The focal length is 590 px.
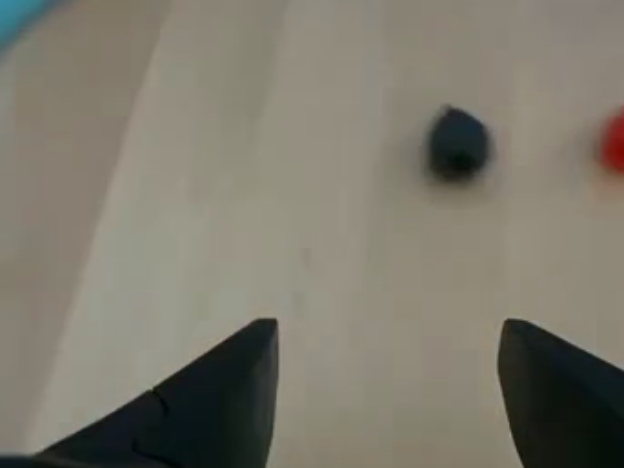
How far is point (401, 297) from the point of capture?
20.3cm

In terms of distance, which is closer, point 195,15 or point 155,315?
point 155,315

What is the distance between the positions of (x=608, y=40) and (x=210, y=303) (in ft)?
0.611

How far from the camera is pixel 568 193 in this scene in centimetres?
21.0

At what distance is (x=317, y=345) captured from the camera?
19.9 centimetres

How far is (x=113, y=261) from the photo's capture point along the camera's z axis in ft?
0.691

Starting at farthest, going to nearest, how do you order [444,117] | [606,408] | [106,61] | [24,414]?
1. [106,61]
2. [444,117]
3. [24,414]
4. [606,408]

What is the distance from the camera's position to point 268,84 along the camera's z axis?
9.13 inches

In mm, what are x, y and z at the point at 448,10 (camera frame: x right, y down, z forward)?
(56, -91, 239)

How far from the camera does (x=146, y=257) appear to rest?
21.1 cm

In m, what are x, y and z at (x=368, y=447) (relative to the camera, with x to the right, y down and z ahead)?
(0.018, 0.068, 0.186)

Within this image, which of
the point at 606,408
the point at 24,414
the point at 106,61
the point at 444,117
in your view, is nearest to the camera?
the point at 606,408

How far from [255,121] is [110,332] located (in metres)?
0.093

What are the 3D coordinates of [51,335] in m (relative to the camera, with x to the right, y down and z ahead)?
(-0.088, 0.035, 0.202)

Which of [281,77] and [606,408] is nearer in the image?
[606,408]

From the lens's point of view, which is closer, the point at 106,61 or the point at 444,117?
the point at 444,117

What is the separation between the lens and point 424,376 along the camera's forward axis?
0.636ft

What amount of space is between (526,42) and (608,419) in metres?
0.197

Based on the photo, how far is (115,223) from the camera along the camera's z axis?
216 millimetres

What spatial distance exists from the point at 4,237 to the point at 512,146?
187 mm

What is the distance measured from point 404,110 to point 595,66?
78 millimetres

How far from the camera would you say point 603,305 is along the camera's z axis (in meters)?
0.200

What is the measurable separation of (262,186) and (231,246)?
0.025m
